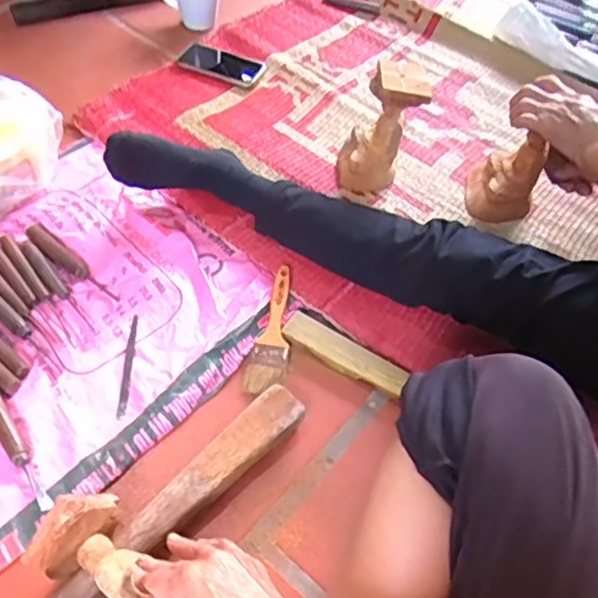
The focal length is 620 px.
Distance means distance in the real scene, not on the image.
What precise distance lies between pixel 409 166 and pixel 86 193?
1.615ft

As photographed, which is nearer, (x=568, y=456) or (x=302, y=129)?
(x=568, y=456)

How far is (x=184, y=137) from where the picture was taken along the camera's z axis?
0.98 metres

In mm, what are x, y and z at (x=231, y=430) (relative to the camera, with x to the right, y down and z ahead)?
(-73, 141, 668)

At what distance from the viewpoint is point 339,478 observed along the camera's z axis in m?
0.68

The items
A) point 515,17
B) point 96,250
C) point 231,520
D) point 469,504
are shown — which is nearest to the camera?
point 469,504

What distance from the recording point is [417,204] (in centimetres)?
93.8

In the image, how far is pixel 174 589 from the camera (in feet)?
1.48

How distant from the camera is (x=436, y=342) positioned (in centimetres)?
78.5

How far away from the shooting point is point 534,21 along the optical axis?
3.726 feet

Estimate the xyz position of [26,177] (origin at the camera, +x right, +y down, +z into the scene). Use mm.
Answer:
(-376, -167, 858)

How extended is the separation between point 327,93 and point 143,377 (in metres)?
0.62

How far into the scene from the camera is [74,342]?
749 millimetres

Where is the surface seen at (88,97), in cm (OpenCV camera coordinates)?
(-34.1, -32.6, 100.7)

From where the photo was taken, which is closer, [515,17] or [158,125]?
[158,125]

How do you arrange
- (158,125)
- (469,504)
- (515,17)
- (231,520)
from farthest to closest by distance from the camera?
1. (515,17)
2. (158,125)
3. (231,520)
4. (469,504)

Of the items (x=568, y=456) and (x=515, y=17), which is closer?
(x=568, y=456)

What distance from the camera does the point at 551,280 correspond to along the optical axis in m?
0.70

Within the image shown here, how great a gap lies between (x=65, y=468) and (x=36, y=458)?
0.107ft

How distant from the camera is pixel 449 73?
1121 millimetres

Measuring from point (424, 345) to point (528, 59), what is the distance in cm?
69.8

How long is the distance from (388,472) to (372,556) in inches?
2.68

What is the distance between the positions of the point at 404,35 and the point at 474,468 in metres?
0.96
